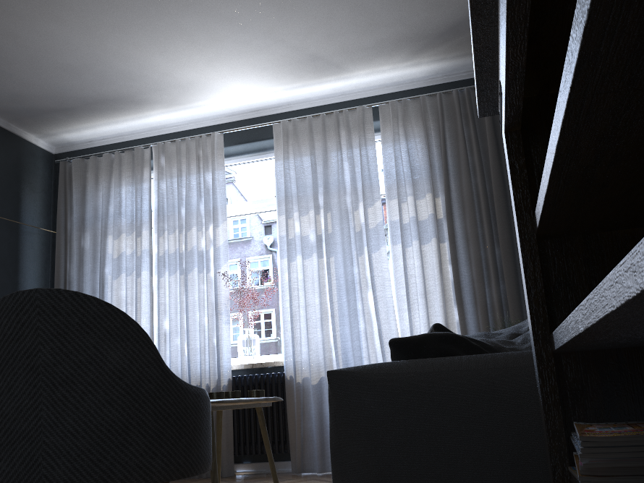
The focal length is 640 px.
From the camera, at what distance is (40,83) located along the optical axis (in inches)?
193

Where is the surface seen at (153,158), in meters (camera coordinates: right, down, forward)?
(-1.46, -0.72, 5.58)

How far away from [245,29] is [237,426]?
292 cm

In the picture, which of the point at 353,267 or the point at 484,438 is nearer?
the point at 484,438

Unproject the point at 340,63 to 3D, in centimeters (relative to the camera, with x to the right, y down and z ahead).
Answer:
(14, -136, 490)

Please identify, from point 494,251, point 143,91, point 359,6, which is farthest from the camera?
point 143,91

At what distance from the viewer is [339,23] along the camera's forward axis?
14.4ft

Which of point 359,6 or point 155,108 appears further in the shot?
point 155,108

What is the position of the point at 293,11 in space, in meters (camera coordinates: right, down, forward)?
(-0.19, -1.50, 4.21)

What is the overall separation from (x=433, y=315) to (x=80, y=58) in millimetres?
3125

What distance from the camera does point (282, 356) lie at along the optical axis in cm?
527

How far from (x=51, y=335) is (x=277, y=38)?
3.49 m

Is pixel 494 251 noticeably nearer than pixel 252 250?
Yes

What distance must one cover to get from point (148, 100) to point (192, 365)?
218cm

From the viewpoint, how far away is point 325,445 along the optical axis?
4648 mm

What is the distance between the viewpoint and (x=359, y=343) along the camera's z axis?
15.4ft

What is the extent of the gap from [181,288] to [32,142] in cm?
204

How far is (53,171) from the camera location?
605cm

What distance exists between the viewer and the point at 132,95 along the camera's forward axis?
5171mm

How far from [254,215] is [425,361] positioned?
4263mm

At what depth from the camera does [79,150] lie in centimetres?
602

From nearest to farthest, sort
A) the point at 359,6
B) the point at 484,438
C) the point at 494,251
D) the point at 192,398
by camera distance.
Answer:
the point at 484,438 → the point at 192,398 → the point at 359,6 → the point at 494,251

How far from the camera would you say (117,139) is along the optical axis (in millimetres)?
5912
